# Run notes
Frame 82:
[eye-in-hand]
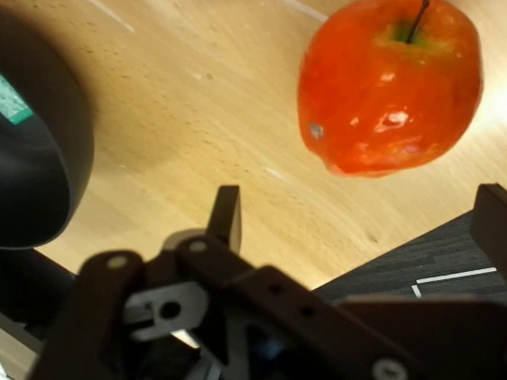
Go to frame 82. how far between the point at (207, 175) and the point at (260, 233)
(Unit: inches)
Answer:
2.4
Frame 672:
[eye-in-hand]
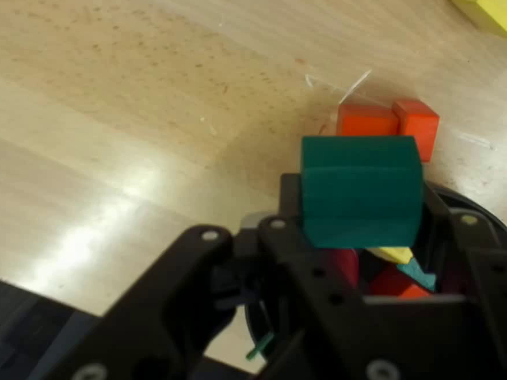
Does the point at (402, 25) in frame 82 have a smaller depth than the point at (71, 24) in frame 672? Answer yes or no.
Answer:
yes
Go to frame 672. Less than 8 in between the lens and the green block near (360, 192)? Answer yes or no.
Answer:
yes
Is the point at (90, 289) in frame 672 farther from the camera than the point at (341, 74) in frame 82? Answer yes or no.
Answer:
yes
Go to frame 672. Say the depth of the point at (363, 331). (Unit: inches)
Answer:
2.9
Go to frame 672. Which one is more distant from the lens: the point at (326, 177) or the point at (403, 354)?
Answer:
point at (326, 177)
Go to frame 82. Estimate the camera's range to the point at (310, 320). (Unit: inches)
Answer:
3.1
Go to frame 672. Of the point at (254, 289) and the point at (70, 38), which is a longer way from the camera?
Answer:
point at (70, 38)
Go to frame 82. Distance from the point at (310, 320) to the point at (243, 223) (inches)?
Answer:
9.7
